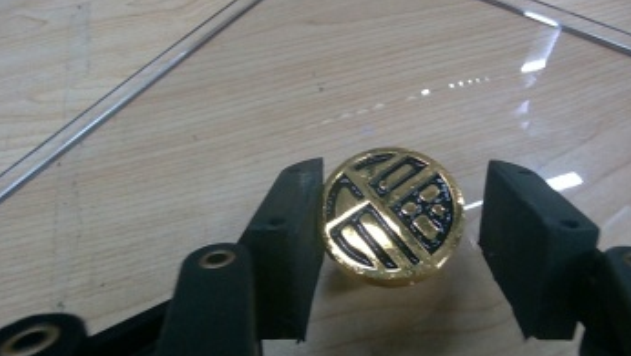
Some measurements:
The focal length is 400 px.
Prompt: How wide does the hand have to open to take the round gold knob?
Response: 0.027 meters

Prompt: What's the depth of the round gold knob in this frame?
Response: 0.086 meters

